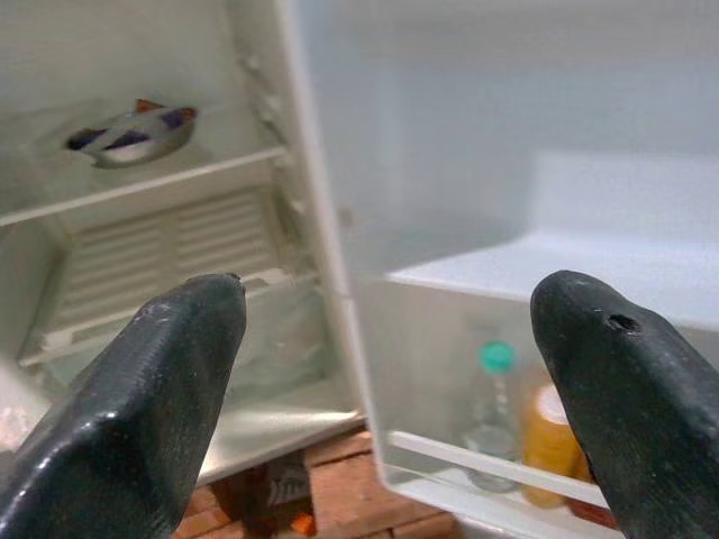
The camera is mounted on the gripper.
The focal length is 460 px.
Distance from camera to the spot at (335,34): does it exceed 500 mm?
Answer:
Nope.
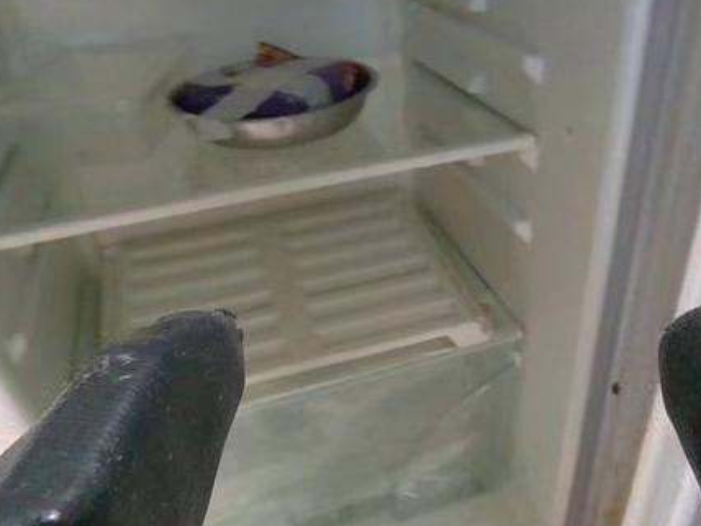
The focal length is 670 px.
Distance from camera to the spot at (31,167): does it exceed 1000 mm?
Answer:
Nope.
